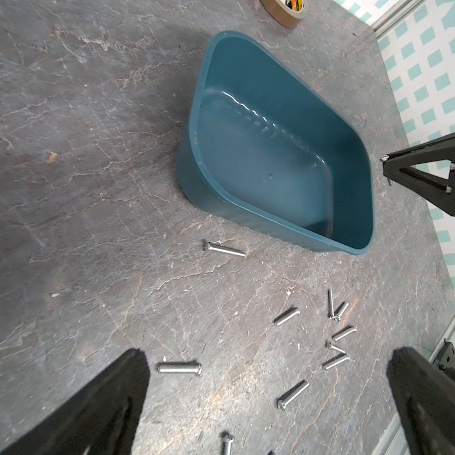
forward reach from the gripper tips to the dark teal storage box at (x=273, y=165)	24.6 centimeters.
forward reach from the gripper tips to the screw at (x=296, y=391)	9.5 centimeters.
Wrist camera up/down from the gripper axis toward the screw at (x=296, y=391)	Down.
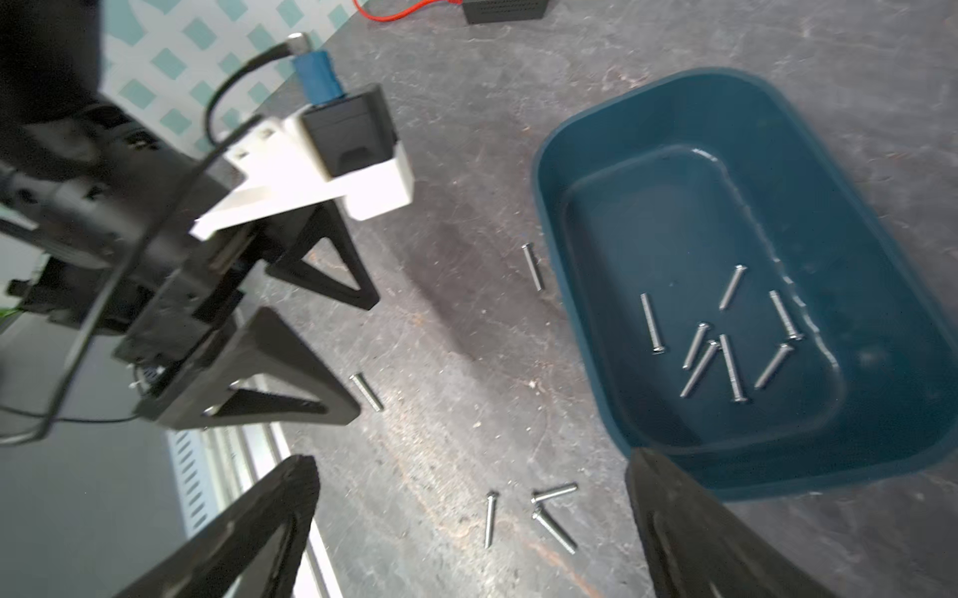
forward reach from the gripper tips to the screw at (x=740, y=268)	16.7 centimeters.
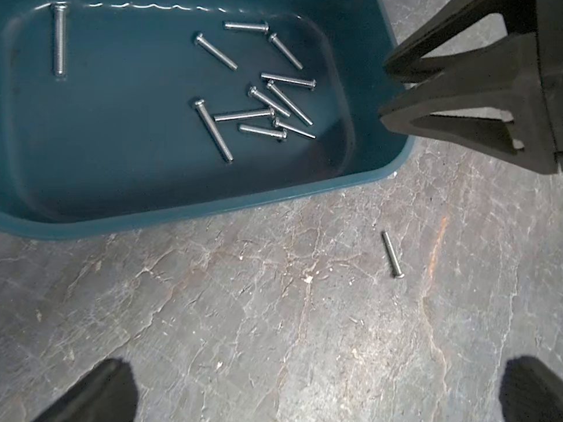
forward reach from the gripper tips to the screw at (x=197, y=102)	18.0 centimeters.
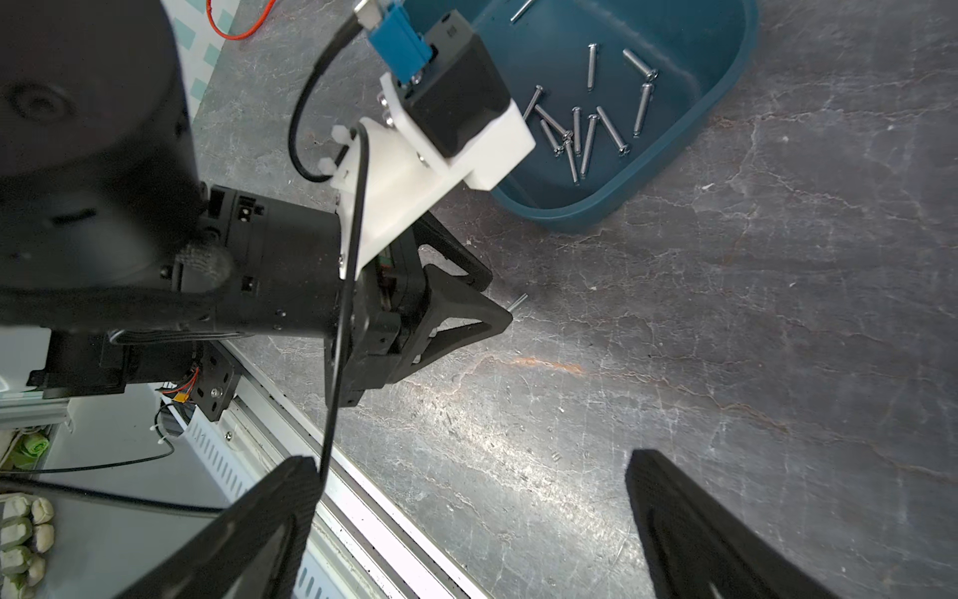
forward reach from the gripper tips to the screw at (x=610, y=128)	21.4 centimeters.
